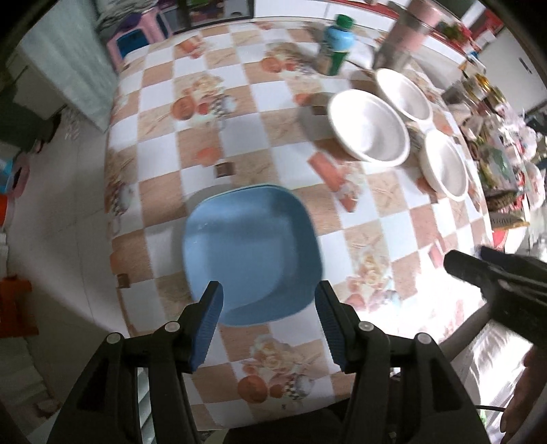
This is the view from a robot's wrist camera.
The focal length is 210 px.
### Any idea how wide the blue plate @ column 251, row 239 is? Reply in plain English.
Around 14.3 cm, I'd say.

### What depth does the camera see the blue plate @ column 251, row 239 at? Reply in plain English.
The depth is 24.2 cm.

